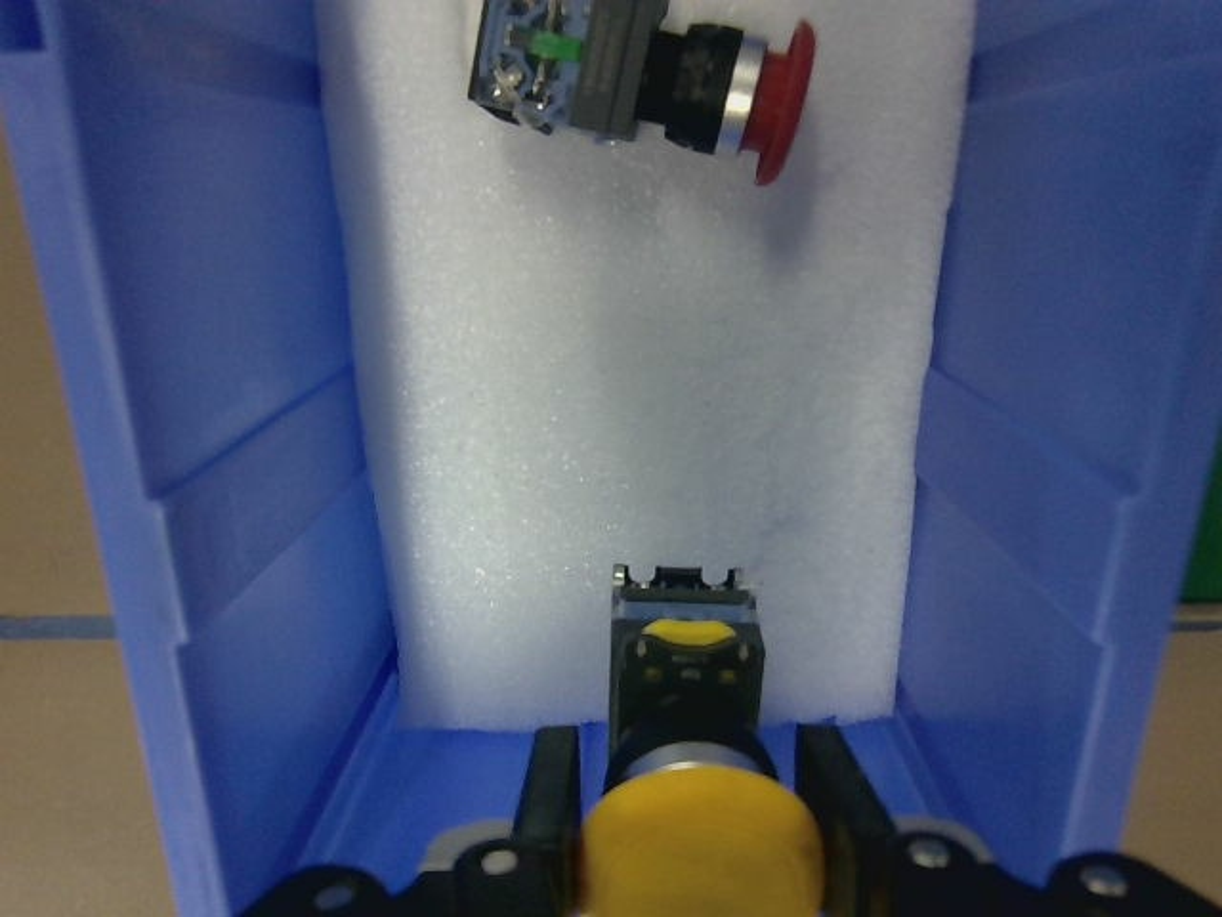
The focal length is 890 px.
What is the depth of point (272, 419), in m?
0.22
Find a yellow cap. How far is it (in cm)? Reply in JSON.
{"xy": [701, 841], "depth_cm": 12.7}
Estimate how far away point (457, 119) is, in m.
0.24
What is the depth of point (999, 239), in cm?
21.7
